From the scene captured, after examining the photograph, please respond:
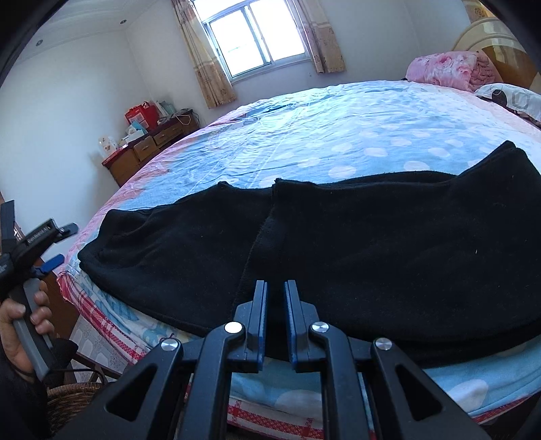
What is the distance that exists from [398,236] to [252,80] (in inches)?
98.33

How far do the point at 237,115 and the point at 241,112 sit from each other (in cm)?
13.6

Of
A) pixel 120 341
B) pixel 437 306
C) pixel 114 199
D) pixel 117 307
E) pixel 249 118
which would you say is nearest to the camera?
pixel 437 306

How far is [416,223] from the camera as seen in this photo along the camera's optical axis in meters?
0.119

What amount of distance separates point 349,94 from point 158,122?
2.352 metres

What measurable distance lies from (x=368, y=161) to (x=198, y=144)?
592 mm

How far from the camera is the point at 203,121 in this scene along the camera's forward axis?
231.3 cm

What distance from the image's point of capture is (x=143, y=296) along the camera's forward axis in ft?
0.532

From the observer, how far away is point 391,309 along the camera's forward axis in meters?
0.094

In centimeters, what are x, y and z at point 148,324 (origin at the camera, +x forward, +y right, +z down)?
(15.3, -11.4, 8.4)

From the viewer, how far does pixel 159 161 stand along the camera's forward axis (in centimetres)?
60.7

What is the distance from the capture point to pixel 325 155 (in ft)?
0.853

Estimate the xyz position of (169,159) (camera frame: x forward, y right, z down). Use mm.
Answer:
(585, -333, -239)

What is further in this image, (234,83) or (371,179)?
(234,83)

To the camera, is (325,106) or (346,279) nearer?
(346,279)

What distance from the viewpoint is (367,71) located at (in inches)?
59.15

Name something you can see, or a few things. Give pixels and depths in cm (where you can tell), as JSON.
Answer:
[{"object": "wicker basket", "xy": [71, 399]}, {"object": "pink folded blanket", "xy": [446, 69]}, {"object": "bed", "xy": [321, 128], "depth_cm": 36.5}, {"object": "pillow", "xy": [511, 98]}]

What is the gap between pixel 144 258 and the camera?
0.204 meters
